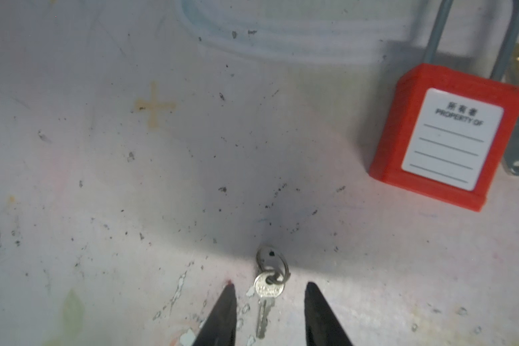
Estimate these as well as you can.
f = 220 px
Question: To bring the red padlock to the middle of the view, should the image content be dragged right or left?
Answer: Left.

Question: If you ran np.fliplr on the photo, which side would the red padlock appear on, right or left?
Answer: Left.

